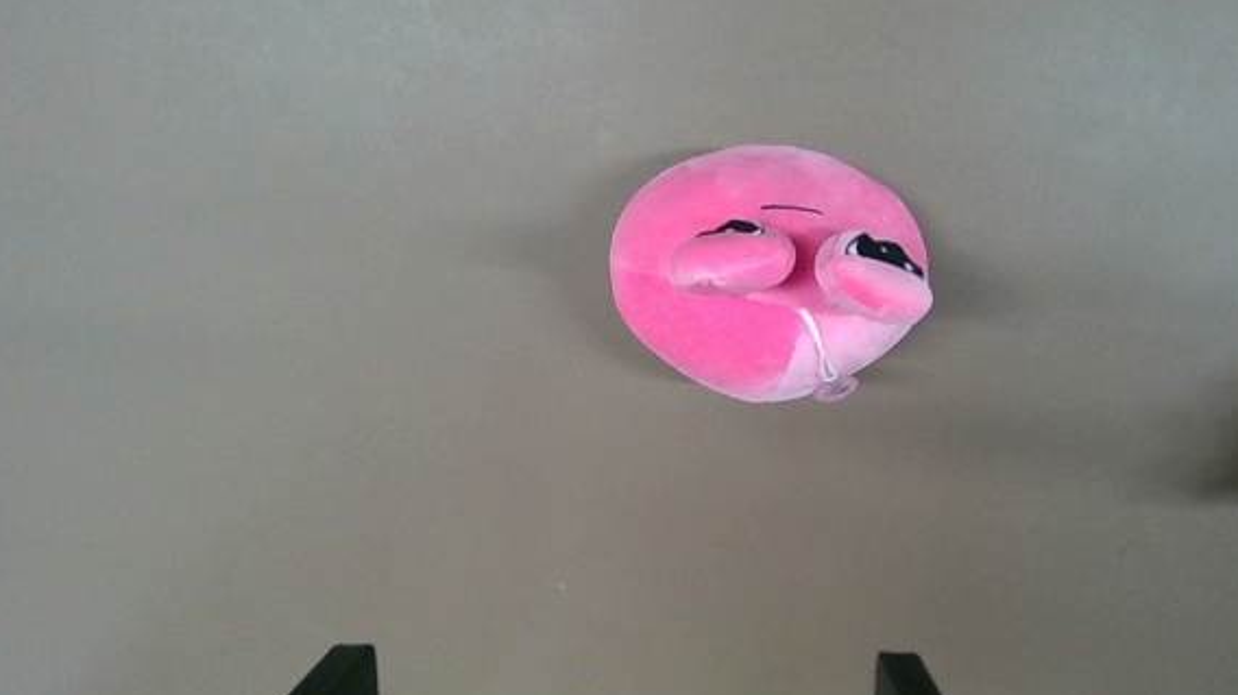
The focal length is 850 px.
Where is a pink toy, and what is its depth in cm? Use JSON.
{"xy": [768, 269], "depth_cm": 39.7}
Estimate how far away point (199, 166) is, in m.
0.581
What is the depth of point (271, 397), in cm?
62.8
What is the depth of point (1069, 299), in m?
0.583
